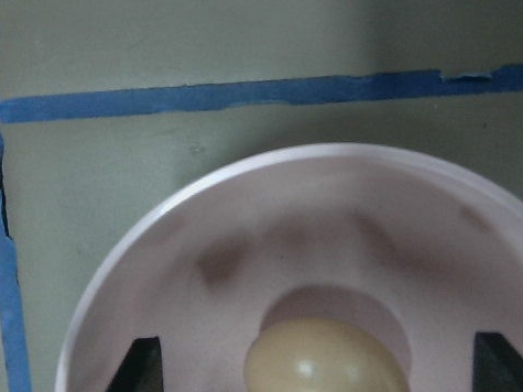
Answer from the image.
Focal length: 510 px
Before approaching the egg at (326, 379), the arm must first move 5 mm to the right and 11 mm down.
